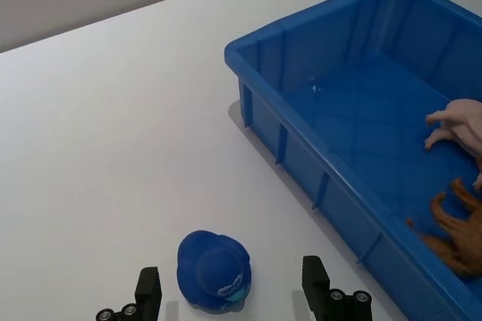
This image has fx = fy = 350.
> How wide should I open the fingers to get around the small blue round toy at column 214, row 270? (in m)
approx. 0.045 meters
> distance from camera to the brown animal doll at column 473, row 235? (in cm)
approx. 20.1 centimeters
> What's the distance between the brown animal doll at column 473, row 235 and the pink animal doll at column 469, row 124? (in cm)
approx. 9.2 centimeters
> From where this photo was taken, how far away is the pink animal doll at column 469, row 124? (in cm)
approx. 25.2 centimeters
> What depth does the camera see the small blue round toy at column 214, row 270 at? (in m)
approx. 0.188 meters
